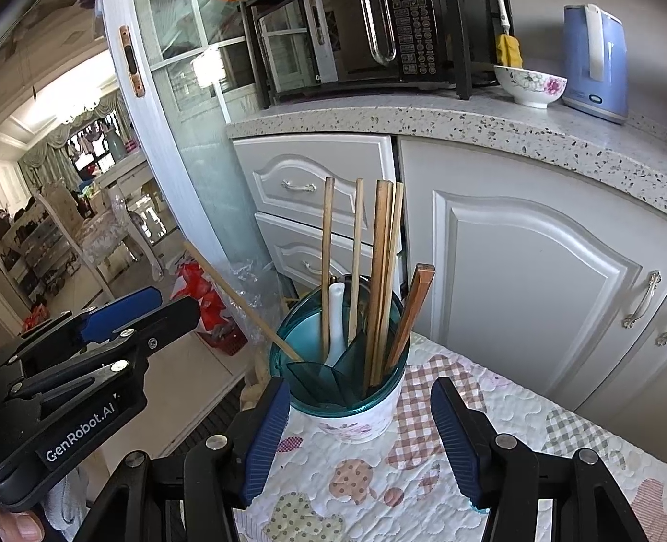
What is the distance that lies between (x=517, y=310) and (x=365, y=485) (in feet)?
1.200

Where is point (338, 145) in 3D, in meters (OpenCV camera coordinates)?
(0.005, -0.211, 0.464)

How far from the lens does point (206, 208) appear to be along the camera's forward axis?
743mm

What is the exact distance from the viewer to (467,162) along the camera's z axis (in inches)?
13.62

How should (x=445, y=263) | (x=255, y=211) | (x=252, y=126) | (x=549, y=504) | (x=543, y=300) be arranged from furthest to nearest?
1. (x=255, y=211)
2. (x=252, y=126)
3. (x=445, y=263)
4. (x=543, y=300)
5. (x=549, y=504)

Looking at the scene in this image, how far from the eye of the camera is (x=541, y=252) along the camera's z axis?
33.6 centimetres

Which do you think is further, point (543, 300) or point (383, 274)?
point (543, 300)

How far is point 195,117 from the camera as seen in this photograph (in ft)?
2.074

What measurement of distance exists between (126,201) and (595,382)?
2108 mm

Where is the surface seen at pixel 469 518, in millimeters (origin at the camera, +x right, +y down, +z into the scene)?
(128, 235, 186)

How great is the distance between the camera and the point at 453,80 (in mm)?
365

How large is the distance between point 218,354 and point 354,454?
987 mm

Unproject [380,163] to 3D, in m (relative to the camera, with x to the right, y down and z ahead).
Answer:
(0.069, -0.165, 0.427)

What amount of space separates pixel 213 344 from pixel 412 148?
0.954m

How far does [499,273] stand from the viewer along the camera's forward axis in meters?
0.411

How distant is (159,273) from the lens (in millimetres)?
1627

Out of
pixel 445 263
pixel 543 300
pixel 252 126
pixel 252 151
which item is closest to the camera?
pixel 543 300

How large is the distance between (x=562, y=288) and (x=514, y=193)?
0.518 ft

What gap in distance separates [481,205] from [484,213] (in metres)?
0.013

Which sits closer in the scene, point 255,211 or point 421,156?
point 421,156

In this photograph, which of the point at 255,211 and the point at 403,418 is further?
the point at 255,211

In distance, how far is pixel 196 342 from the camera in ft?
3.933

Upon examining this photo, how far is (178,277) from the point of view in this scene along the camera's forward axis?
1079 millimetres
